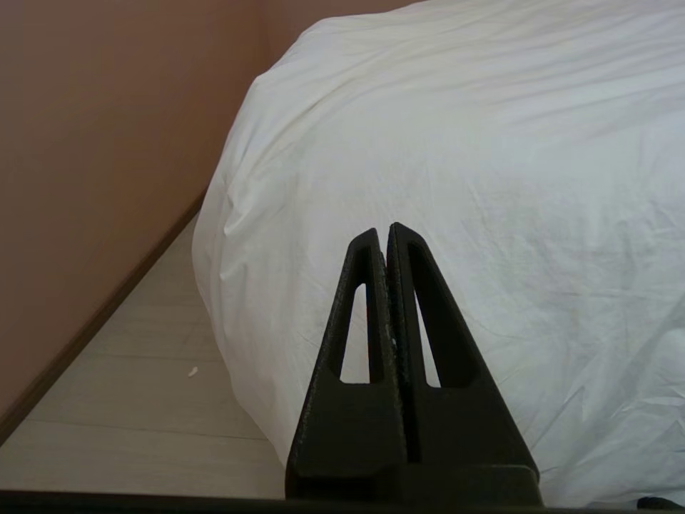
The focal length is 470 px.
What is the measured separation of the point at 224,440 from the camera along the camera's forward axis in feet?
3.101

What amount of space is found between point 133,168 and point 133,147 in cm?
6.5

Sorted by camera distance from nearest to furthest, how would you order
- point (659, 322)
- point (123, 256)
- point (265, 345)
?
point (659, 322), point (265, 345), point (123, 256)

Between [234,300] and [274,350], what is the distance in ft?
0.283

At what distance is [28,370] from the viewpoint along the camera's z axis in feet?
3.367

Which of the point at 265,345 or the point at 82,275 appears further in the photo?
the point at 82,275

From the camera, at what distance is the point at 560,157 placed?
0.426 meters

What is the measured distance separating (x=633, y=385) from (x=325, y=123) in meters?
0.396

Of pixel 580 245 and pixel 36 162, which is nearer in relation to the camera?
pixel 580 245

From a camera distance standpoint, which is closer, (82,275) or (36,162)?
(36,162)

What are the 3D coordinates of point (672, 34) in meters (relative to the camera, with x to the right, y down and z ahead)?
(0.546, -0.367, 0.749)

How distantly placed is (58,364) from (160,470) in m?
0.413

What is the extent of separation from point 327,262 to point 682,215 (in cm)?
31.4

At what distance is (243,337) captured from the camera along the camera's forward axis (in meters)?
0.522

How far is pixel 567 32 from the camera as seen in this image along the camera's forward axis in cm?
81.3

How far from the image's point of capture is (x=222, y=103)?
1.976 metres

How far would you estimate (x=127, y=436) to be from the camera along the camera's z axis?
3.156 ft

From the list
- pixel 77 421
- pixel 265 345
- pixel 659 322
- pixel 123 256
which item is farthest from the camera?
pixel 123 256

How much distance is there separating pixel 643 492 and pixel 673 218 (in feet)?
0.786

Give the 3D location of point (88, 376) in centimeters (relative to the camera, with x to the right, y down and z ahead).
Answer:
(-60.9, 28.6, 109.6)

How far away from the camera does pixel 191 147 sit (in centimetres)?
173.9

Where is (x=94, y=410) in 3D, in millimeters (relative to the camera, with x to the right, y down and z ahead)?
(-552, 343, 1018)

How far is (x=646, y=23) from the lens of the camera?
0.845 meters
